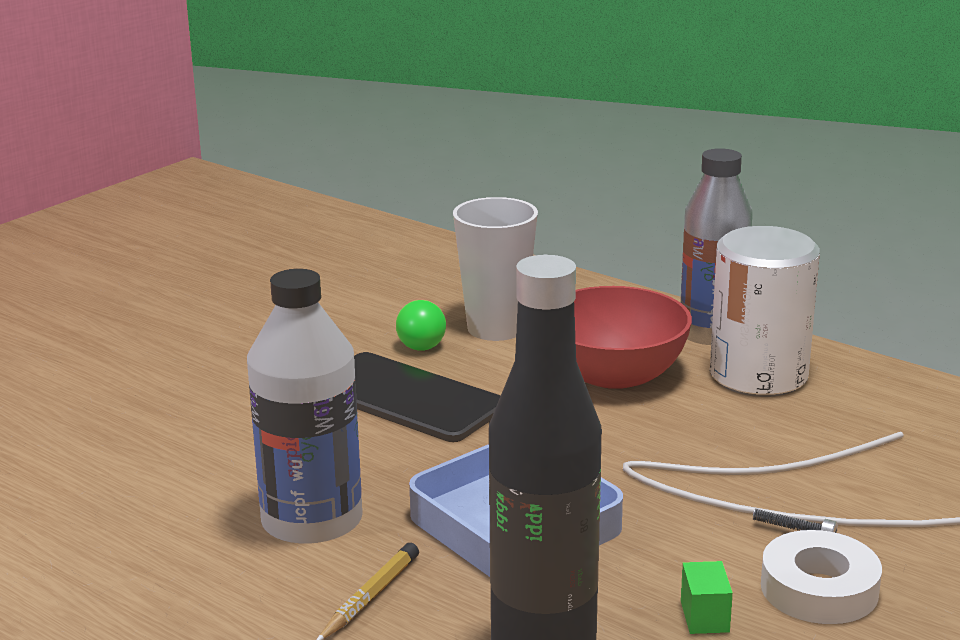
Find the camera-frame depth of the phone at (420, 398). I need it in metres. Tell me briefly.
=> About 1.105m from the camera.
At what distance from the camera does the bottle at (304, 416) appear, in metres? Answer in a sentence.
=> Its depth is about 0.911m.
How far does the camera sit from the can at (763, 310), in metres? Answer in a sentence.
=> The camera is 1.084m from the can at (763, 310).
